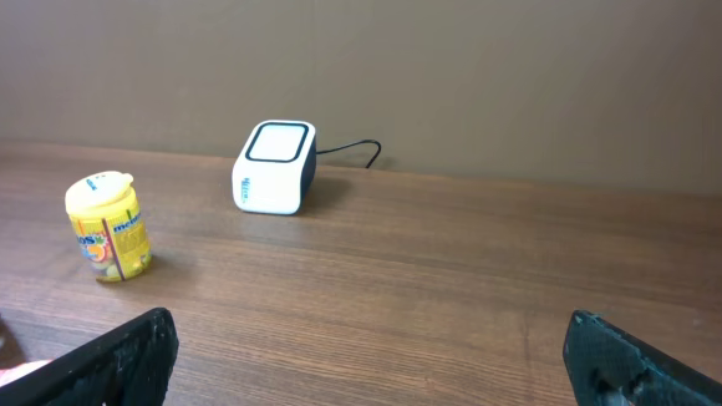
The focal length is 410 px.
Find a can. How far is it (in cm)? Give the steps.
Location: (102, 206)
Endpoints: (94, 175), (120, 279)
Apparent span = √((120 − 94)² + (279 − 175)²) = 107 px
Actual span ≈ 10.4 cm
Depth = focal length × actual span / apparent span = 410 × 10.4 / 107 = 39.9 cm
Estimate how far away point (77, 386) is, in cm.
6.5
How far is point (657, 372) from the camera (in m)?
0.07
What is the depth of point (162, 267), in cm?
42.0
